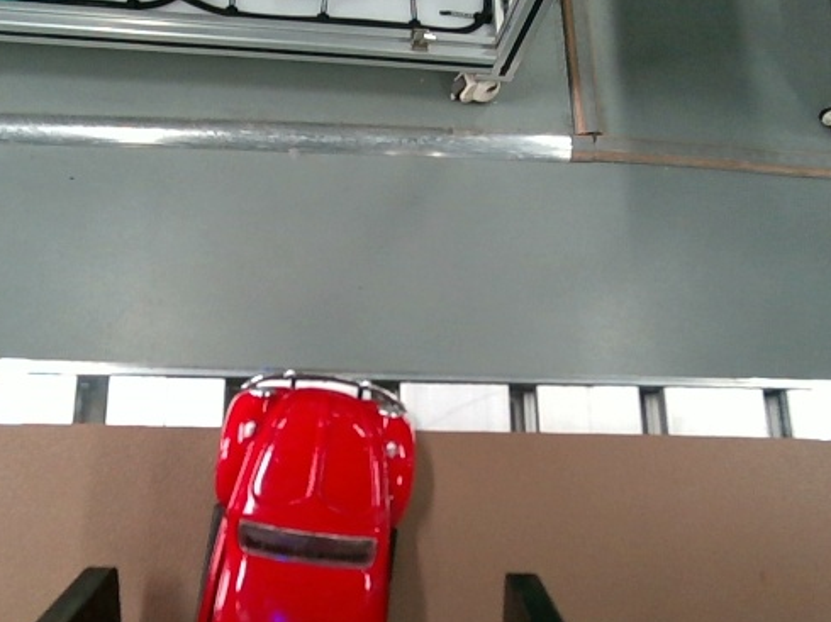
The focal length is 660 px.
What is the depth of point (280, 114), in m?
1.021
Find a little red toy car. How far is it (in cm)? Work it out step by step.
Pixel: (316, 448)
Edge pixels: (208, 558), (388, 582)
Size in the image = sqrt((388 - 208)^2 + (582 - 558)^2) = 182 px
True size: about 4.0 cm
Depth = focal length * true size / size in the image = 660 * 4.0 / 182 = 14.5 cm
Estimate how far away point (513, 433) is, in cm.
18.3
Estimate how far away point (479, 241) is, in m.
1.013
